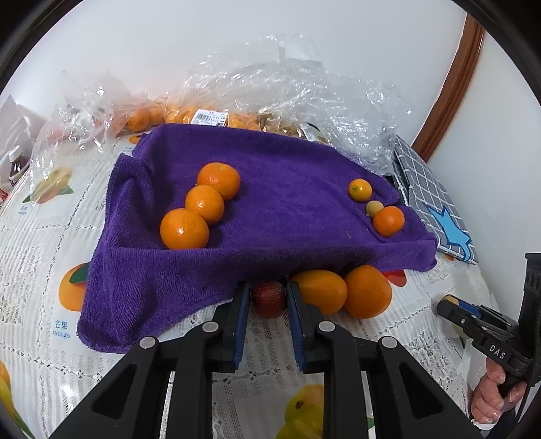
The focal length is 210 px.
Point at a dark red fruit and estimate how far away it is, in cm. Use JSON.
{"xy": [269, 294], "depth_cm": 12.1}
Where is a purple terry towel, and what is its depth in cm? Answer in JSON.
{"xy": [291, 218], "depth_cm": 20.3}
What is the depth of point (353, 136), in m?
0.326
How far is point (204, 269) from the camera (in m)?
0.110
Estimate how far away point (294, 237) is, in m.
0.185
